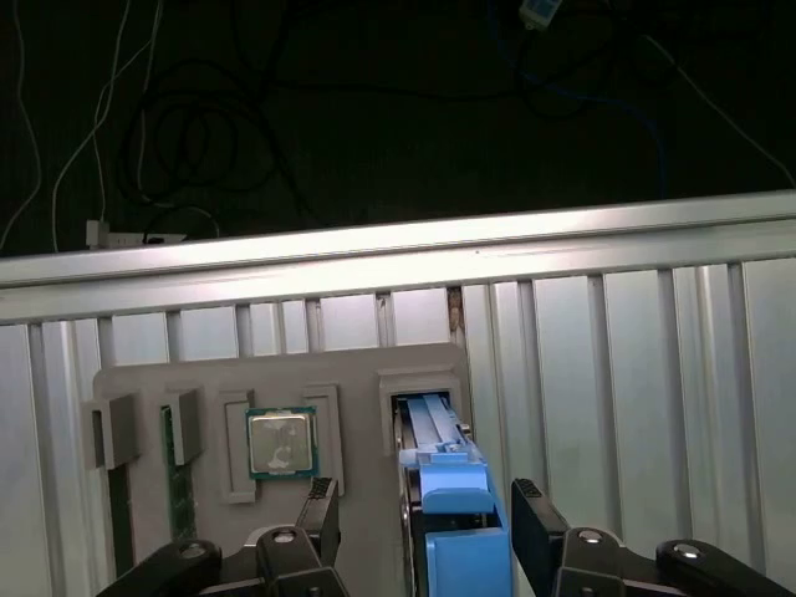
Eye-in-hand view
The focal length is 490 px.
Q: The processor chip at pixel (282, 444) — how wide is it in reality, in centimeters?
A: It's about 3.6 cm across.
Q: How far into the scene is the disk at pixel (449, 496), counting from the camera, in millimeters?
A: Its depth is about 115 mm.
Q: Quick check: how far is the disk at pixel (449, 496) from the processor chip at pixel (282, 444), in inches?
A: My estimate is 6.3 in.
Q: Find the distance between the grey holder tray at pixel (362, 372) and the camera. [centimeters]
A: Maybe 26.9 cm.
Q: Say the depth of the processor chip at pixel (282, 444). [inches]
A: Looks like 10.1 in.
